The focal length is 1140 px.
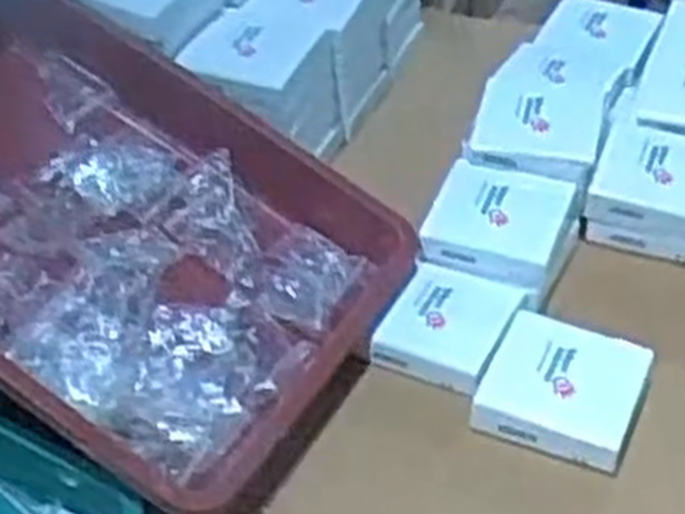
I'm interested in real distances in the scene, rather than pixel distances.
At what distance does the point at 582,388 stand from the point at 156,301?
252 millimetres

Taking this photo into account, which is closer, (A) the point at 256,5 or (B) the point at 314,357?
(B) the point at 314,357

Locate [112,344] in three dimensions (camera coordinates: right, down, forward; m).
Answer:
(-0.129, 0.049, 0.643)

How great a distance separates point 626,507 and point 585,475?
0.027 m

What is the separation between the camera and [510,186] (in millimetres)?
745

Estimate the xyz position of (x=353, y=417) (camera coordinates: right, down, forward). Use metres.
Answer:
(0.006, 0.093, 0.664)

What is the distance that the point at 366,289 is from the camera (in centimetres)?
72.7

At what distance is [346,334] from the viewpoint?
70.4 centimetres

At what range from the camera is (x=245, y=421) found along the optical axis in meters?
0.649

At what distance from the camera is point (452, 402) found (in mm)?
673

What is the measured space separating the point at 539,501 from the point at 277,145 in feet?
0.887

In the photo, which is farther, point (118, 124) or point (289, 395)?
point (118, 124)

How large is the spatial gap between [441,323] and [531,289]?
0.210 ft

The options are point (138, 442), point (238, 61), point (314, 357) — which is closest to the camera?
point (138, 442)

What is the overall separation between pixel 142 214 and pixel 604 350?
29.1 centimetres

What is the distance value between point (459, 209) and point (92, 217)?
0.231 m

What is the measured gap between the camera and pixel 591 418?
637 mm

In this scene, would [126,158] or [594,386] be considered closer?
[594,386]

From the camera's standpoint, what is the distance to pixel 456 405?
671 mm

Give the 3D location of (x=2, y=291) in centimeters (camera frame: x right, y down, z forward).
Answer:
(-18.9, 1.9, 63.5)

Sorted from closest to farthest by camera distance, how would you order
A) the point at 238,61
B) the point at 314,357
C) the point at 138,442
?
the point at 138,442, the point at 314,357, the point at 238,61

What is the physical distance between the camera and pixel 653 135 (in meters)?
0.789

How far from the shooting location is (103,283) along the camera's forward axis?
662mm
